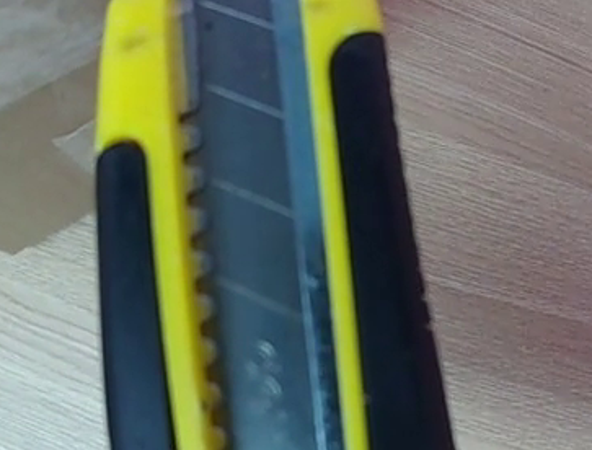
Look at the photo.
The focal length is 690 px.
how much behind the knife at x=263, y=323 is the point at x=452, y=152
Around 0.178 metres, I think.
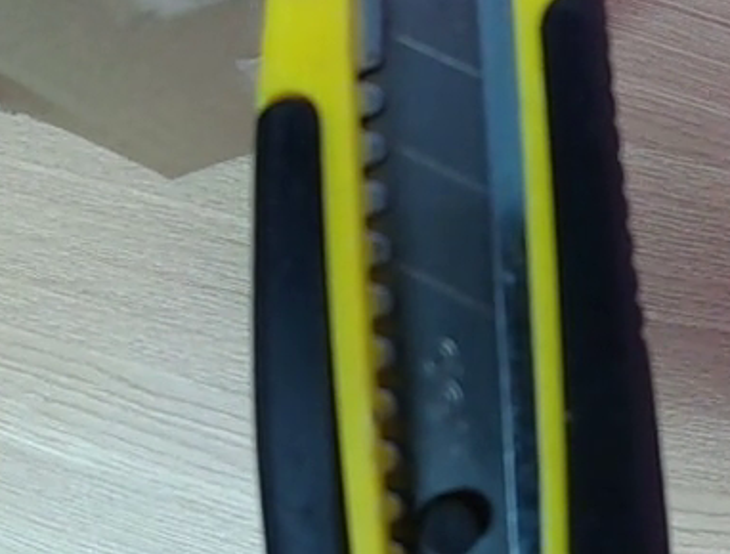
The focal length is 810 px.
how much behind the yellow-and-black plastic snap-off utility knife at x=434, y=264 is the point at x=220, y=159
Around 0.168 metres, I think.
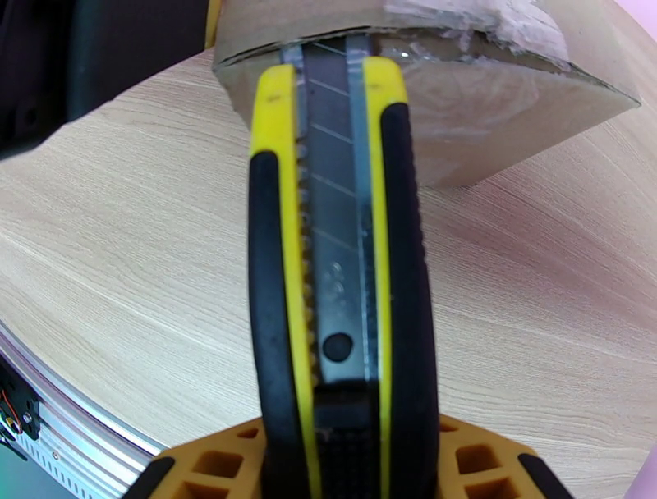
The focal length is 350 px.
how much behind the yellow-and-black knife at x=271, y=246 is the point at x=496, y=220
Around 0.174 metres, I think.
